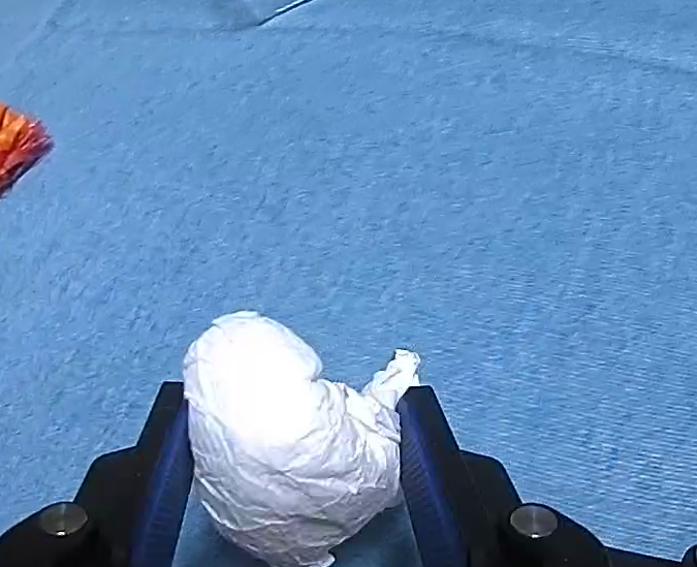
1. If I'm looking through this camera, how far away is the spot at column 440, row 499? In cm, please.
8.5 cm
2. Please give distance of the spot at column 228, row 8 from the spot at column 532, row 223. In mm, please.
230 mm
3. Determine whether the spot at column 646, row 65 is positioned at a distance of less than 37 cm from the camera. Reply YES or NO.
YES
